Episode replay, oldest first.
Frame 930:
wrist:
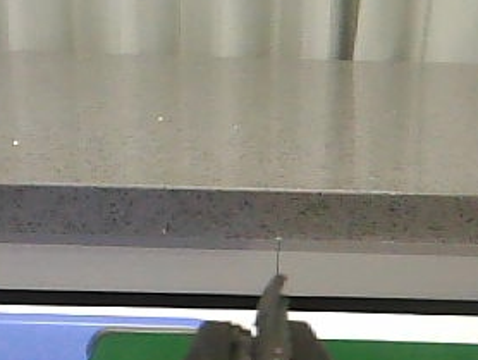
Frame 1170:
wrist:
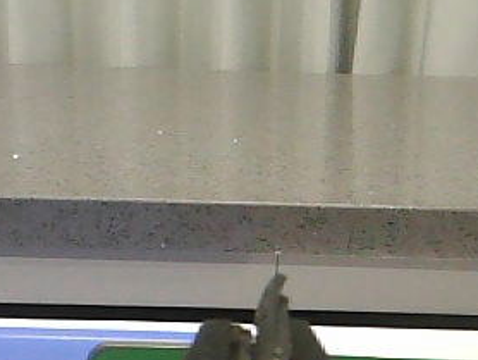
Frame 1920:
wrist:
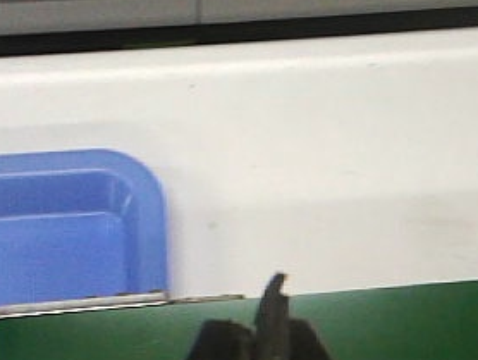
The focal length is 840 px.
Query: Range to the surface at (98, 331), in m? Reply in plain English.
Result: The distance between the lens and the surface at (98, 331) is 0.365 m.
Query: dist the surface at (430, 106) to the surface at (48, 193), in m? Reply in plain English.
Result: The vector from the surface at (430, 106) to the surface at (48, 193) has a length of 0.225 m.
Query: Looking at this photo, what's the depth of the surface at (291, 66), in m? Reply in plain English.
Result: The distance between the lens and the surface at (291, 66) is 0.508 m.
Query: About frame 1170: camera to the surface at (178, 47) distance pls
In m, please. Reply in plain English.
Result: The depth of the surface at (178, 47) is 1.236 m.
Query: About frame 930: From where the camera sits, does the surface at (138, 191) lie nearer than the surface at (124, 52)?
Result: Yes
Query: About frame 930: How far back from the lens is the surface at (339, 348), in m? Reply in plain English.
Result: The surface at (339, 348) sits 0.433 m from the camera.
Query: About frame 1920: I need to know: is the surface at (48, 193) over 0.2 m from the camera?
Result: Yes
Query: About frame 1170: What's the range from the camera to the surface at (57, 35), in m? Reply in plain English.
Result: Seen from the camera, the surface at (57, 35) lies at a depth of 1.211 m.
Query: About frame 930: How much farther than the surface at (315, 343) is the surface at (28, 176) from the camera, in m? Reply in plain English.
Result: The depth of the surface at (28, 176) exceeds that of the surface at (315, 343) by 0.515 m.
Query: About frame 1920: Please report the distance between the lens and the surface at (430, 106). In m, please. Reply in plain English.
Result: The range from the camera to the surface at (430, 106) is 0.496 m.
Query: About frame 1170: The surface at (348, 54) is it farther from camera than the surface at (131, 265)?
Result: Yes
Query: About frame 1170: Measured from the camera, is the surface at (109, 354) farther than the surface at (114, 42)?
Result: No
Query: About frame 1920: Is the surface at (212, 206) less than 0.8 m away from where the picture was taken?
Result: Yes
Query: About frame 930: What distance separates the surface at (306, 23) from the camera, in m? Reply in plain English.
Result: The surface at (306, 23) sits 1.196 m from the camera.
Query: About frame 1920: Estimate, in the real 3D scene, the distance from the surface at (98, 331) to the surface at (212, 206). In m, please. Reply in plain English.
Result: distance from the surface at (98, 331) to the surface at (212, 206) is roughly 0.121 m
